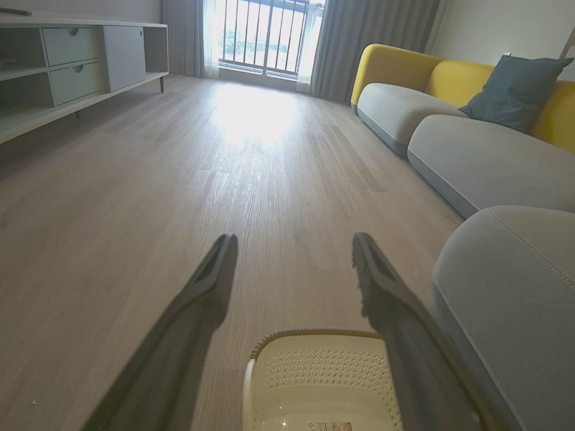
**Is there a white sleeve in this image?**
no

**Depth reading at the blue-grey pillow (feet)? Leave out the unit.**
5.0

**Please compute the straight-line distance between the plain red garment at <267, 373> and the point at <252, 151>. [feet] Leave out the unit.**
no plain red garment in this image

